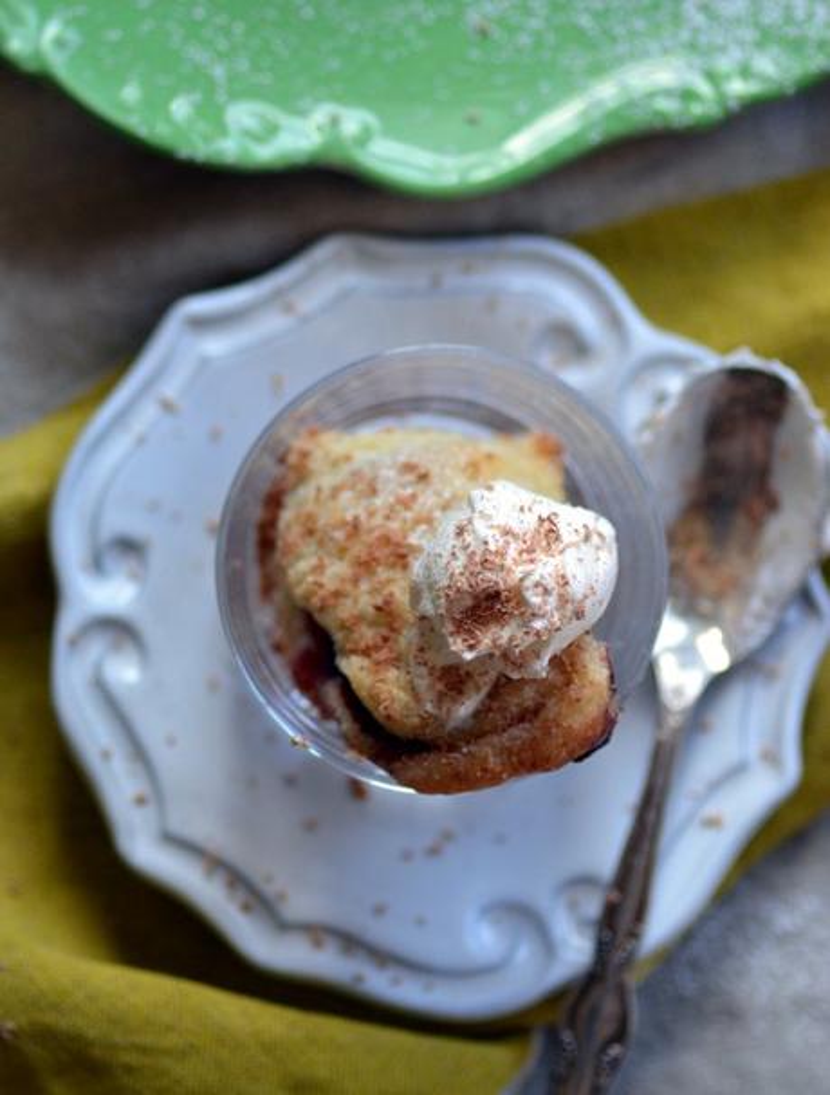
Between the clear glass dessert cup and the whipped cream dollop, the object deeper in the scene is the clear glass dessert cup.
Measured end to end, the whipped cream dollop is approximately 3.9cm.
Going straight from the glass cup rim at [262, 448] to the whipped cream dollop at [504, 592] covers 6.9cm.
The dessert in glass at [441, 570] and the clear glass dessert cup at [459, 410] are 7.3cm apart.
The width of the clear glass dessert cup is 8.0cm.
